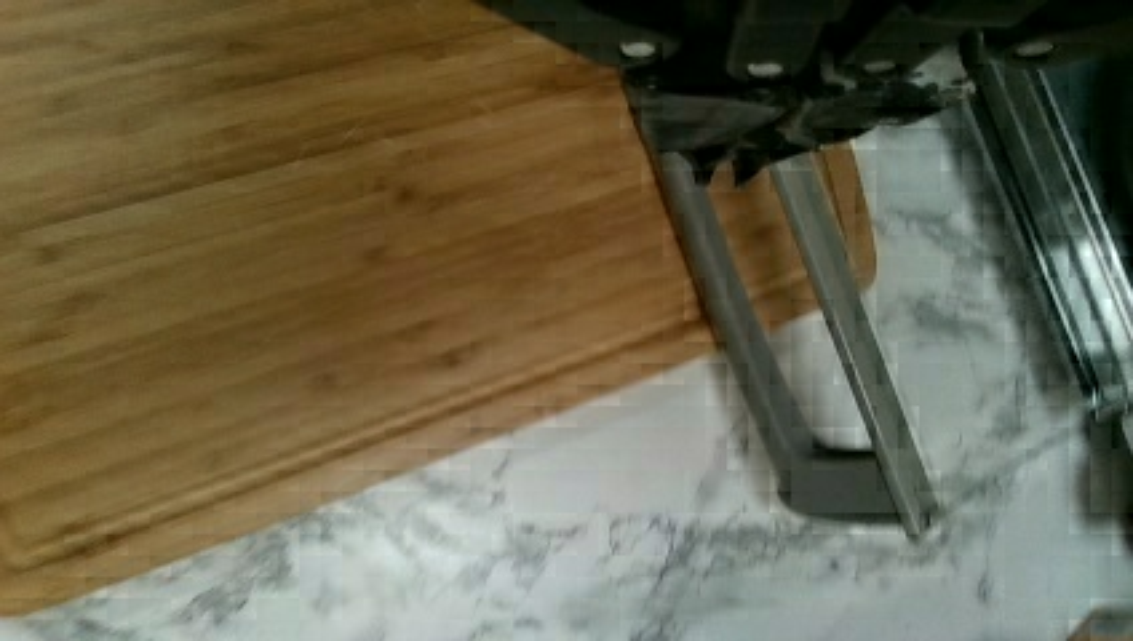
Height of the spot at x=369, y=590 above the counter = 0.00 m.
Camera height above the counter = 0.36 m.
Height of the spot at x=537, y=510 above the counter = 0.00 m.
